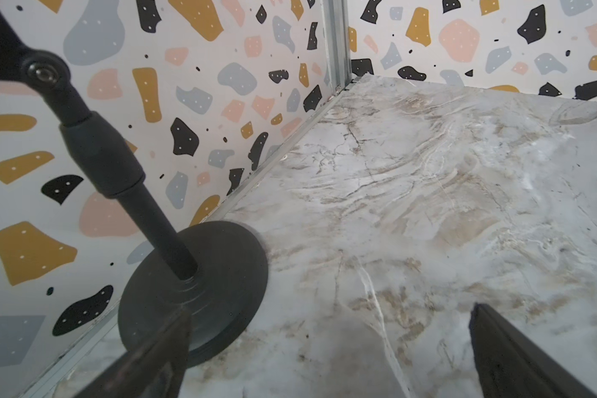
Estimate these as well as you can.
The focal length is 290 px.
Is the fingertip distance to the mic stand at (191, 293) shorter than 30 cm?
A: Yes
B: No
=> A
